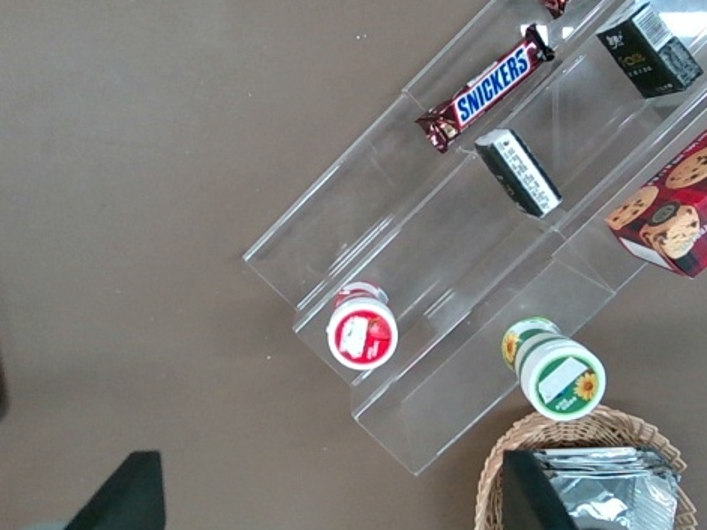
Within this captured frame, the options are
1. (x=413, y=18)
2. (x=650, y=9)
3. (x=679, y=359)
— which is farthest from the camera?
(x=679, y=359)

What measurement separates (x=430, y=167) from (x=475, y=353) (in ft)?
0.621

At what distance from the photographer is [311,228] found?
0.602 m

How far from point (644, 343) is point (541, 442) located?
151 millimetres

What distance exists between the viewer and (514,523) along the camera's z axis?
13.2 cm

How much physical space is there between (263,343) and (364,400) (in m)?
0.120

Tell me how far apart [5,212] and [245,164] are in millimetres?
240

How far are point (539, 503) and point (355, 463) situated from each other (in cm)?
55.8

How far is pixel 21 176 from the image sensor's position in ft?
1.950

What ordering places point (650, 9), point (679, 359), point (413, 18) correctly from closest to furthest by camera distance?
point (650, 9), point (413, 18), point (679, 359)

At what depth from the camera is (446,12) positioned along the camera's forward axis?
1.852ft

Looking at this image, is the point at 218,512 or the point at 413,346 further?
the point at 218,512

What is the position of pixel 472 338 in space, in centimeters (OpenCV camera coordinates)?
(10.5, 6.5, 52.4)

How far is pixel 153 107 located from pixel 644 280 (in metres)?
0.521

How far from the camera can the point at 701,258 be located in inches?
13.96

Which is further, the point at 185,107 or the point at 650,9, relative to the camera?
the point at 185,107

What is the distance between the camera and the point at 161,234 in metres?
0.604

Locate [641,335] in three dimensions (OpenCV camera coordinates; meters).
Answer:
(0.302, 0.074, 0.618)

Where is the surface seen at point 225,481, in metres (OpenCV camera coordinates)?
(-0.136, 0.232, 0.652)

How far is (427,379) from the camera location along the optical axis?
0.568 m

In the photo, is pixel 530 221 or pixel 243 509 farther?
pixel 243 509

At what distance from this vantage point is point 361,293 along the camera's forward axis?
1.471 feet

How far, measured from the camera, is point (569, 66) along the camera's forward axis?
55.6cm
